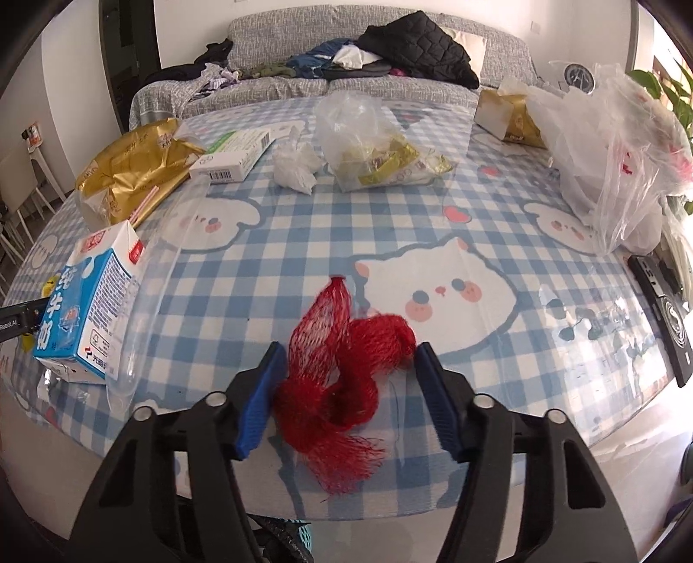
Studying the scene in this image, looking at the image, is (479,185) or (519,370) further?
(479,185)

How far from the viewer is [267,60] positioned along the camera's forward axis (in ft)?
3.48

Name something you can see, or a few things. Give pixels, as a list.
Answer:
- red mesh net bag [346, 368]

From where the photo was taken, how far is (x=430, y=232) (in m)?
0.19

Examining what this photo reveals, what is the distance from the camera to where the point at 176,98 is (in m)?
0.74

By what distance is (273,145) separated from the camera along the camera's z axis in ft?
0.94

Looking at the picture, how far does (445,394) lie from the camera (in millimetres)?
80

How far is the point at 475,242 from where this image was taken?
18.4 centimetres

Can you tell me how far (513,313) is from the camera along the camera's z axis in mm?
146

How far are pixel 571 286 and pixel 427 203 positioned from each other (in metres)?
0.14

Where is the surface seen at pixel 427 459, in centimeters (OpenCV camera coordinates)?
(3.3, 8.0, 9.8)

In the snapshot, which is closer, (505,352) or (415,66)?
(505,352)

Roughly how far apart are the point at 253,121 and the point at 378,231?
1.098 ft

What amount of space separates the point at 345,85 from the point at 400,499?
1112 mm

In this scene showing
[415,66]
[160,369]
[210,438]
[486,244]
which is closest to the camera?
[210,438]

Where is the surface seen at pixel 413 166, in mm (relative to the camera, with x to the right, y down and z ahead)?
(49, -94, 200)

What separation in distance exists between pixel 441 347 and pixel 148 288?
0.652 feet

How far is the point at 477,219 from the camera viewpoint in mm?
201
